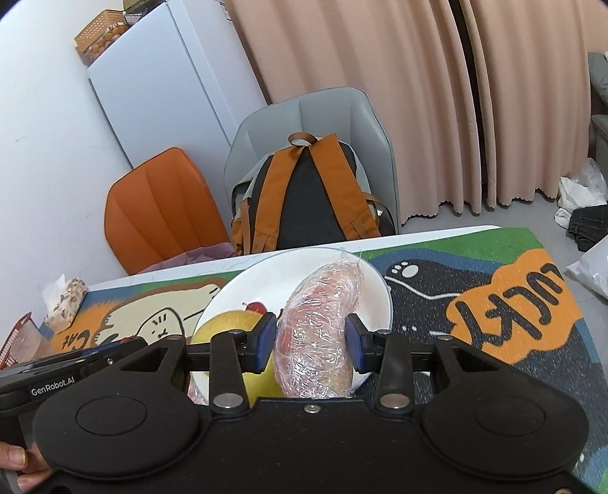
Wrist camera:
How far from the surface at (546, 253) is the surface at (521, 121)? About 129.5 centimetres apart.
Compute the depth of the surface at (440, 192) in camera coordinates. 144.5 centimetres from the camera.
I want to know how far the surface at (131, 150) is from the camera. Looks like 97.1 centimetres.
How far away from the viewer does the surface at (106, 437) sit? It's 3.5 centimetres away.
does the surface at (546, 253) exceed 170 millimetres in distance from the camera Yes.
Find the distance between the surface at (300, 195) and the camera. I'd say 61.8 centimetres.
